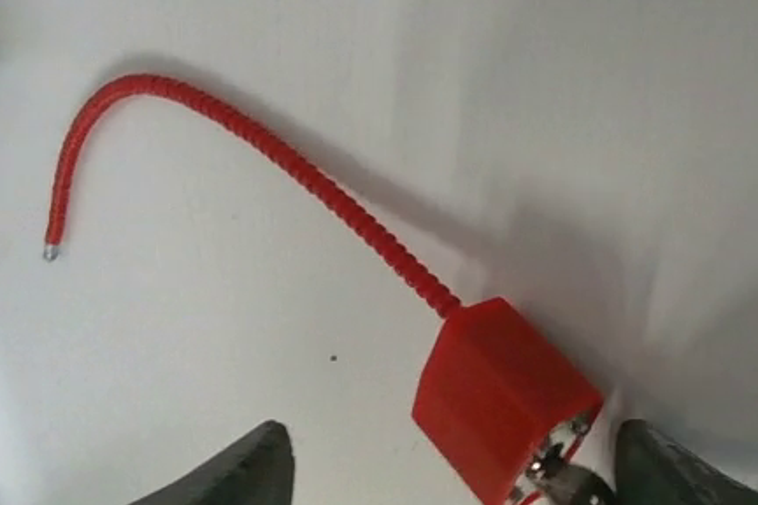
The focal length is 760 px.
1. Across, is the red lock at (507, 404) bigger than 7 centimetres?
no
2. Where along the depth axis is the red lock at (507, 404), counting from the camera? Say it as you would aloud.
fourteen centimetres
